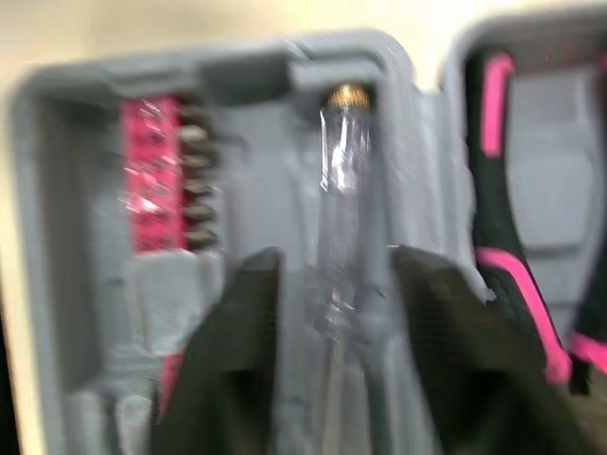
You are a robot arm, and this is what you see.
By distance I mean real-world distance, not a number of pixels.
distance the point at (x=506, y=280) and the point at (x=337, y=371)
5.7 centimeters
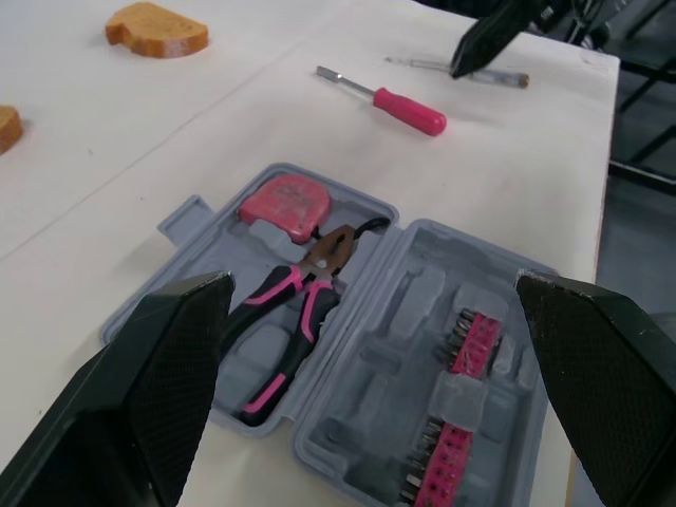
distance the point at (x=238, y=262) and the point at (x=325, y=17)
46.1 centimeters
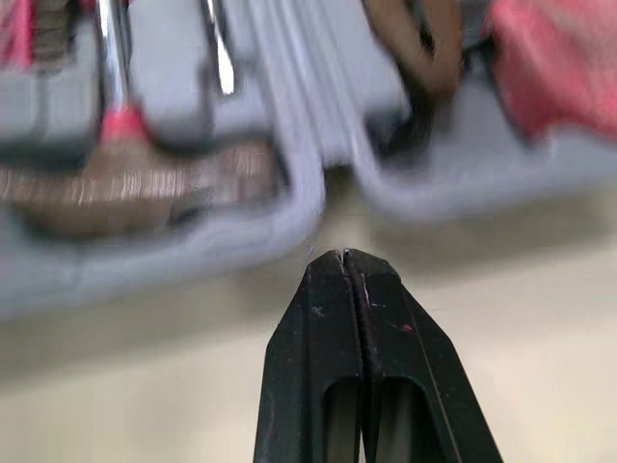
distance the point at (x=340, y=295) and the point at (x=97, y=213)
6.2 centimeters
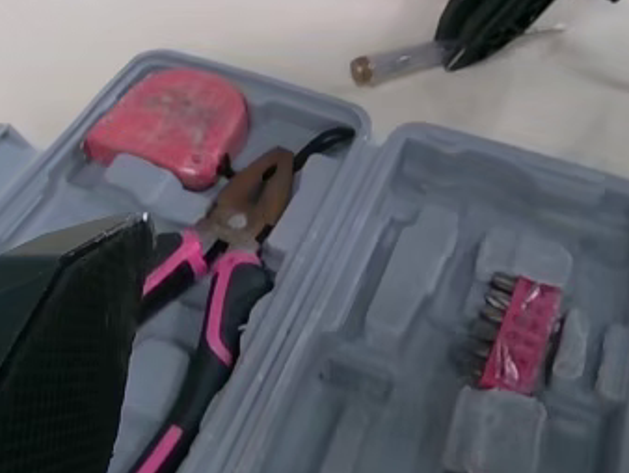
distance the point at (x=460, y=464) and the point at (x=369, y=226)
9.7 centimeters
